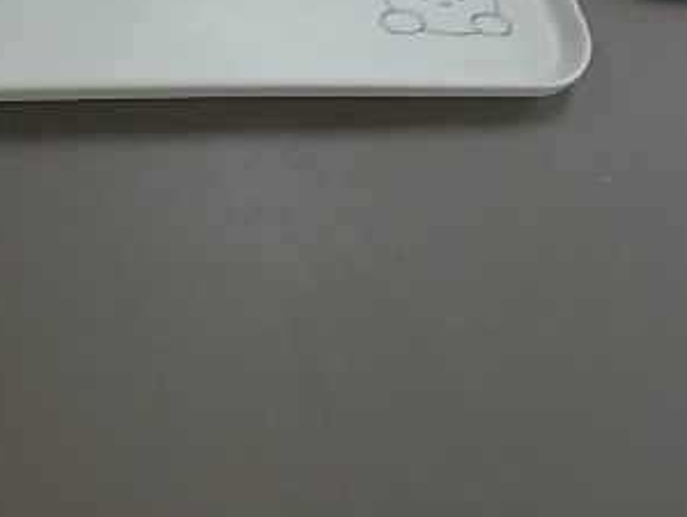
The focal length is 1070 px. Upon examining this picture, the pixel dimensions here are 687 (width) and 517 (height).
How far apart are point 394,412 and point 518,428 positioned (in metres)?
0.04

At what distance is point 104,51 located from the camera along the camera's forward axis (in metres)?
0.38

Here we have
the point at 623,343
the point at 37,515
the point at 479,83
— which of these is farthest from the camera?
the point at 479,83

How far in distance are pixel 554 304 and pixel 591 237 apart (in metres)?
0.04

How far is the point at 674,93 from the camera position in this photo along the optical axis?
463mm

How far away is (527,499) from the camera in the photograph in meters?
0.34

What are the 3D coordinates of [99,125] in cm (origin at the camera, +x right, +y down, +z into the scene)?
(-7.9, -4.4, 36.5)

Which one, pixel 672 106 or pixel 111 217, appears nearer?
pixel 111 217

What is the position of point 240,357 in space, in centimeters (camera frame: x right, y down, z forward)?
(-3.2, 3.1, 33.9)

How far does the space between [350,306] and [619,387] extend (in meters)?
0.10

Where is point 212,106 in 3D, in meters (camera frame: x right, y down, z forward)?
(-0.045, -0.053, 0.383)

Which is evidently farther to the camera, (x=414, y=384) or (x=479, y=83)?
(x=479, y=83)

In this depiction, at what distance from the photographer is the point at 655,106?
0.46 metres

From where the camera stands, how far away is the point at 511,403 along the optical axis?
0.36 metres

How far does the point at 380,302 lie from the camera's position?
0.36m

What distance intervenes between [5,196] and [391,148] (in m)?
0.14

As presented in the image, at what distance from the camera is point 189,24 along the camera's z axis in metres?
0.39

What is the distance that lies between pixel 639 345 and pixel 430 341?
8.5cm

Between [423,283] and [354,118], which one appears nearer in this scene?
[423,283]

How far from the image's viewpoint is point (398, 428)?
343 millimetres

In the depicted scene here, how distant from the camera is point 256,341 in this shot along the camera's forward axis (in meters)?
0.34

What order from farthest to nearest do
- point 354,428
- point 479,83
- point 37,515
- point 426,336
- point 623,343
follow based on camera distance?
point 479,83, point 623,343, point 426,336, point 354,428, point 37,515
